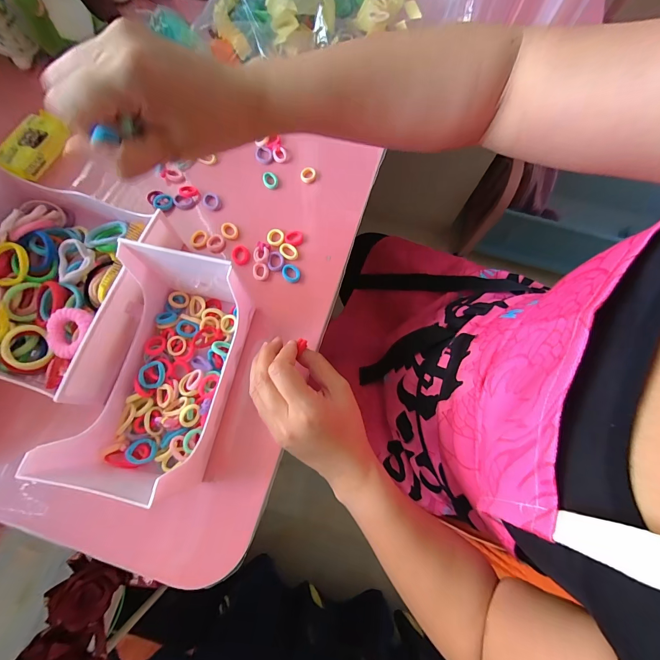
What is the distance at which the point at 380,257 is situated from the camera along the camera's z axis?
0.64 m

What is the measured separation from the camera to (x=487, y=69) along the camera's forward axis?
23.0 centimetres

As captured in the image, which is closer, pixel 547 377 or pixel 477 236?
pixel 547 377

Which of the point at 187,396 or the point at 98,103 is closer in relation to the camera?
the point at 98,103

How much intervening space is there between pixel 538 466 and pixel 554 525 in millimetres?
30

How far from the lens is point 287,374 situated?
0.806 feet

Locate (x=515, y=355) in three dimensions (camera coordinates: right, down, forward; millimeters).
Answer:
(148, 21, 256)

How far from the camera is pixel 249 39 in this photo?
393 mm

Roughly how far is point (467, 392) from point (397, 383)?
0.14m

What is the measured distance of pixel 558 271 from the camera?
111.0cm

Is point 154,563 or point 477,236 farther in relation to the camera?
point 477,236

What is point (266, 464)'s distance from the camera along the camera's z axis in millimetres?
313

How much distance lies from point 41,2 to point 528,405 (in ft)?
2.13

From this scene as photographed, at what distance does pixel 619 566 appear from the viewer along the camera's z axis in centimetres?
13.6

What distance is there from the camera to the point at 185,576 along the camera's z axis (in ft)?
0.88

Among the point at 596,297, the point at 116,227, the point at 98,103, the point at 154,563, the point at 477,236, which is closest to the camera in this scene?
the point at 98,103

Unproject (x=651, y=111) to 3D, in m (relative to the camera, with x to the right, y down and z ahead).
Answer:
(0.185, -0.126, 0.185)

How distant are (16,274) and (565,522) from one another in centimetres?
47.8

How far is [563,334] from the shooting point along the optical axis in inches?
8.25

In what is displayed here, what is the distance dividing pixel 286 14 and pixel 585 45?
0.36 m

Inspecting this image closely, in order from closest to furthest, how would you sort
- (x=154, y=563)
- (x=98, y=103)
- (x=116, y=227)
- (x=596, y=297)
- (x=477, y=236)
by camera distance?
(x=98, y=103)
(x=596, y=297)
(x=154, y=563)
(x=116, y=227)
(x=477, y=236)

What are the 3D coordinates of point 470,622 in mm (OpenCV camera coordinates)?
(109, 227, 247)

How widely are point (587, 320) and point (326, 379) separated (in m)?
0.19
